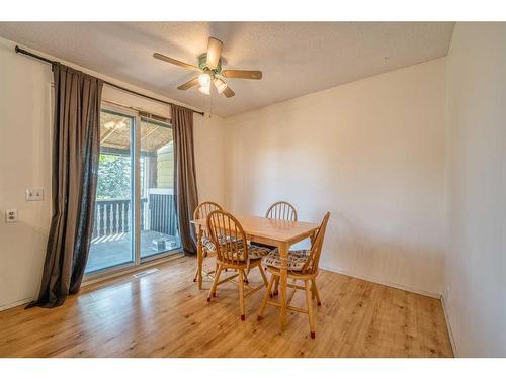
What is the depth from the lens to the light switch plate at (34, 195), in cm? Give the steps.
Edge pixels: (25, 194), (43, 194)
Physical size across the view ≈ 17.2 cm
Apparent size = 43 − 25 = 18 px
Focal length ≈ 230 px
Distance from the camera = focal length × physical size ÷ apparent size = 230 × 17.2 ÷ 18 = 219.8 cm
